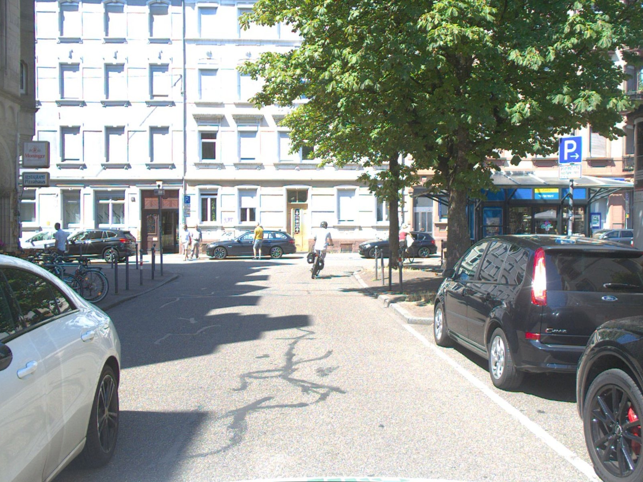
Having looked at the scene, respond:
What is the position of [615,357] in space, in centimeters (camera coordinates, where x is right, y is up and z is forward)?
(203, -77, 449)

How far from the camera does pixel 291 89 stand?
16032 millimetres

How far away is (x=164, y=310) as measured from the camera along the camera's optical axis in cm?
1344

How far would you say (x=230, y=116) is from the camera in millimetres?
39258

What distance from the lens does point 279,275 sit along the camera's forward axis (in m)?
22.5

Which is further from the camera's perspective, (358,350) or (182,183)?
(182,183)

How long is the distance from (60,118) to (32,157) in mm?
20397

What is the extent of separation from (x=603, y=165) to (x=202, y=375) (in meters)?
38.6

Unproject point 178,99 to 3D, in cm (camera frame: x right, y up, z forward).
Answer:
(-862, 811, 3908)

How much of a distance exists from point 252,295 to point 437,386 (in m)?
9.75

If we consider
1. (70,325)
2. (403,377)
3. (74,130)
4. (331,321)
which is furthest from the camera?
(74,130)

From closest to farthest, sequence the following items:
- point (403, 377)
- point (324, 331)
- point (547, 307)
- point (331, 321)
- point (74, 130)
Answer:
1. point (547, 307)
2. point (403, 377)
3. point (324, 331)
4. point (331, 321)
5. point (74, 130)

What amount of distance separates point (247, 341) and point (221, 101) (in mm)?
31454

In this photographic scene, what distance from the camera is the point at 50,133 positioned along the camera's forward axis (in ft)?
127

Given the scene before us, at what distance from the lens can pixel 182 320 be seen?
12.0m

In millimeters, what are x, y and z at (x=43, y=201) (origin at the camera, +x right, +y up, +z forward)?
(-16616, 2252, 38807)

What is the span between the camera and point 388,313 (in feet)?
42.3

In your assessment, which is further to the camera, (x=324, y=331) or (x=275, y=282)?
(x=275, y=282)

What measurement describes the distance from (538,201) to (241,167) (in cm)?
2228

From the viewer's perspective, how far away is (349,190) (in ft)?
131

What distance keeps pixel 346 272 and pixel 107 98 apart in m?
22.2

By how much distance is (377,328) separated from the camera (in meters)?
10.9

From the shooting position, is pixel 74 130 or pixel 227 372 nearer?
pixel 227 372
